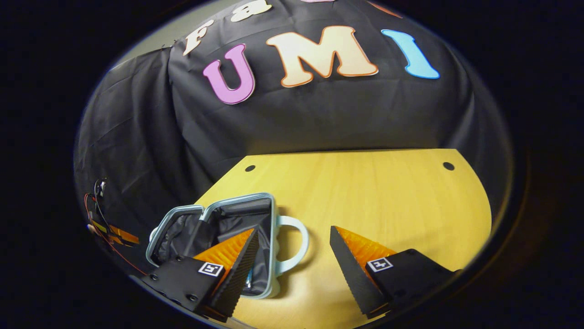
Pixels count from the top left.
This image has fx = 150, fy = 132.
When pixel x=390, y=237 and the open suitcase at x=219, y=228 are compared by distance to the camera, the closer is pixel x=390, y=237.
